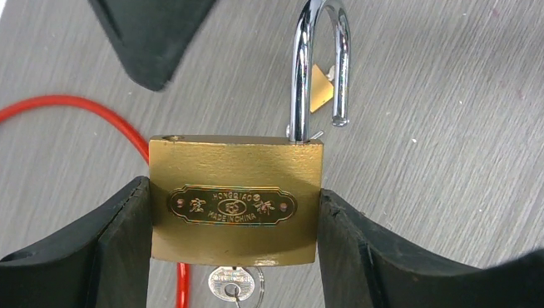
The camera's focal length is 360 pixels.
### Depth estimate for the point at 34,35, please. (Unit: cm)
47.0

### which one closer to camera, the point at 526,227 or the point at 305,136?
point at 305,136

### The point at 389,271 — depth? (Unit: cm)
7.4

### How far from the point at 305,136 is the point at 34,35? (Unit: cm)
50.1

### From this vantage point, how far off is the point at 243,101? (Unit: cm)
37.8

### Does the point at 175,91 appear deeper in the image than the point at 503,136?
Yes

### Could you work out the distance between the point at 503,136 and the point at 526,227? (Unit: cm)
7.6

